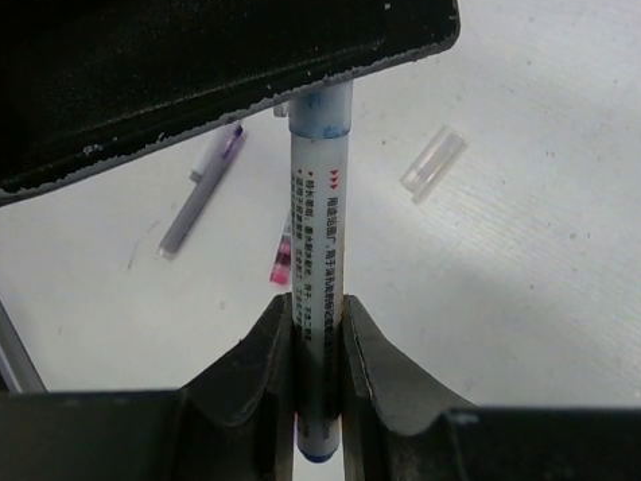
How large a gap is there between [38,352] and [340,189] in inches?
15.32

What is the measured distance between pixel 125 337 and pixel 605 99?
33.1 cm

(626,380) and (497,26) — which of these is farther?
(497,26)

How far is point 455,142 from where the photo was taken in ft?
0.958

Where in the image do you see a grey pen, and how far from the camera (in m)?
(197,197), 0.365 m

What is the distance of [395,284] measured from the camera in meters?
0.287

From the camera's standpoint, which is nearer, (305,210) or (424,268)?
(305,210)

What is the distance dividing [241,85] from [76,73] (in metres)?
0.023

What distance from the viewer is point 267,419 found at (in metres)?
0.073

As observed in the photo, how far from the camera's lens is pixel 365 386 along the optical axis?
0.285 feet

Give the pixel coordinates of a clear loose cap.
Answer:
(435, 163)

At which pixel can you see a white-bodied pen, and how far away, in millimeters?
(318,204), 111 millimeters

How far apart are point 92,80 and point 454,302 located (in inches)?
8.91

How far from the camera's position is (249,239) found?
34.3cm

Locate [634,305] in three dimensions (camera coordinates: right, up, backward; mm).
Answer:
(138, -28, -230)

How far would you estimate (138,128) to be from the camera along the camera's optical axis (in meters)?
0.074

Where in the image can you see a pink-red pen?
(284, 258)

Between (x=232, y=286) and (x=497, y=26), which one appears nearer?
(x=497, y=26)

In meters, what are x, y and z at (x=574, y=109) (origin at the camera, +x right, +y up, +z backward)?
(0.129, 0.066, -0.265)

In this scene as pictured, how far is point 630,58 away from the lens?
0.258 m

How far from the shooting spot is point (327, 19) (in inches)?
3.02
